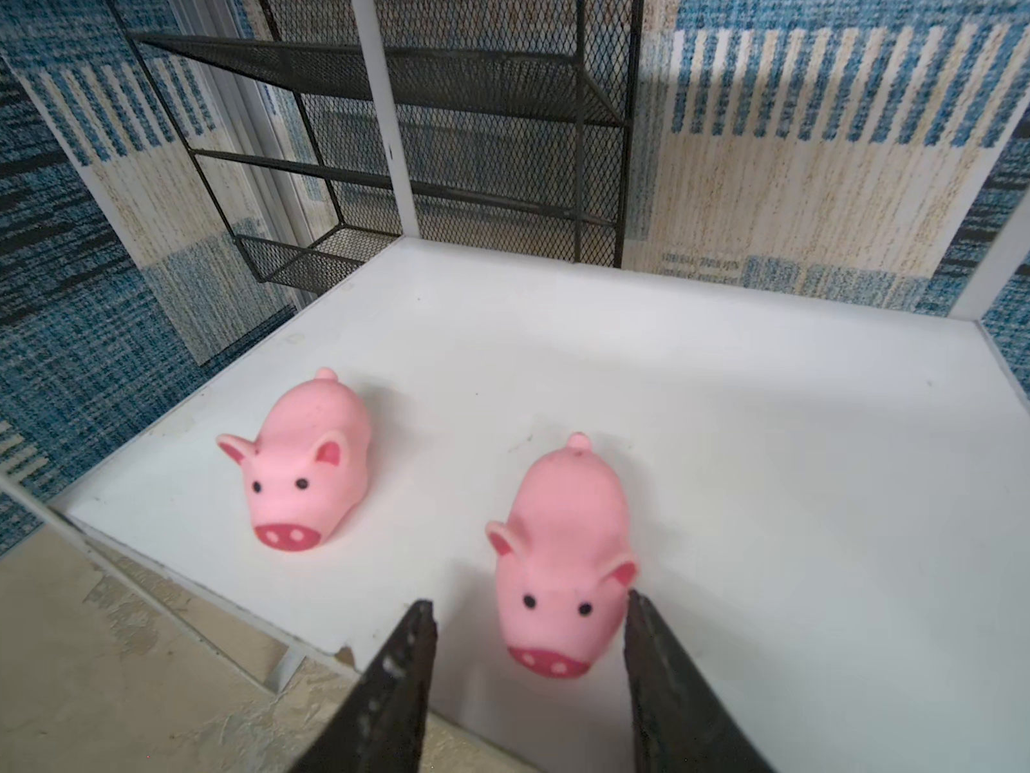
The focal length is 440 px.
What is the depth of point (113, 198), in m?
0.385
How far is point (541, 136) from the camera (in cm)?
37.6
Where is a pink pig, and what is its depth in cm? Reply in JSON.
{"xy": [303, 465], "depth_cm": 11.3}
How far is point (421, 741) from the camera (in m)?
0.084
